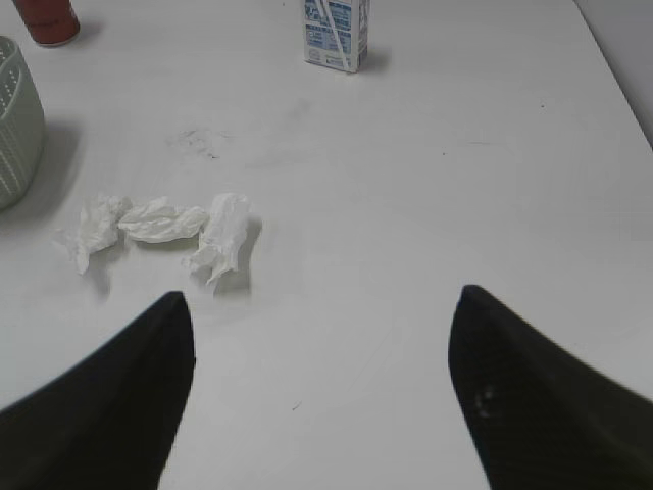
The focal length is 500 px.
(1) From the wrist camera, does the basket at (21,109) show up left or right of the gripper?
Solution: left
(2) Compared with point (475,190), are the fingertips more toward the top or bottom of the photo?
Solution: bottom
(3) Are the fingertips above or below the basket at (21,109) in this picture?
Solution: below
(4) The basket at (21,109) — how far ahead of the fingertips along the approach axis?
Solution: about 33.4 cm
